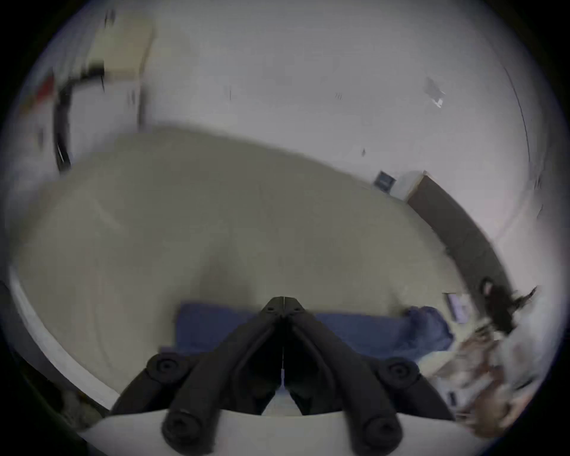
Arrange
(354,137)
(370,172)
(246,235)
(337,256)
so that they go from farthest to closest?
(370,172) → (354,137) → (337,256) → (246,235)

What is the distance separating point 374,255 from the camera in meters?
0.447

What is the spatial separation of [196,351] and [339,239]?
0.396 m

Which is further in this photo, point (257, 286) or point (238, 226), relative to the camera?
point (238, 226)

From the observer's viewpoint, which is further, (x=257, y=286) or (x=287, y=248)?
(x=287, y=248)

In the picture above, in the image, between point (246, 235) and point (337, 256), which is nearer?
point (246, 235)

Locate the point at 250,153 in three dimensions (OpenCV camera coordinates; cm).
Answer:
(-14.5, -31.2, 64.5)

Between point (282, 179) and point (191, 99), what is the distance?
873mm

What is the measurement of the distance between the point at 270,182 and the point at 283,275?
0.320 metres

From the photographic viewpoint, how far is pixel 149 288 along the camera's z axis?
0.586 ft

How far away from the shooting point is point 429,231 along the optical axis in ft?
2.809

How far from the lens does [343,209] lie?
56.8cm

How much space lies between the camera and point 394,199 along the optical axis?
1041mm

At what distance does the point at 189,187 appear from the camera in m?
0.356

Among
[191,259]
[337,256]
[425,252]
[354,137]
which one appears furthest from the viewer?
[354,137]

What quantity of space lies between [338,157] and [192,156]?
3.027ft

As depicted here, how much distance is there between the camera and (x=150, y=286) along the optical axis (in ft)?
0.593

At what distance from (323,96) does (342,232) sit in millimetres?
857

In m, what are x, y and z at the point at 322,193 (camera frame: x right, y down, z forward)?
(0.135, -0.128, 0.596)

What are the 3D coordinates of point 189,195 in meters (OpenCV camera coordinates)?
(-0.218, -0.076, 0.338)

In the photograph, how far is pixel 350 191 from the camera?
0.748 metres

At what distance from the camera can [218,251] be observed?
27.3cm

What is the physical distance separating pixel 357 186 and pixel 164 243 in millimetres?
902
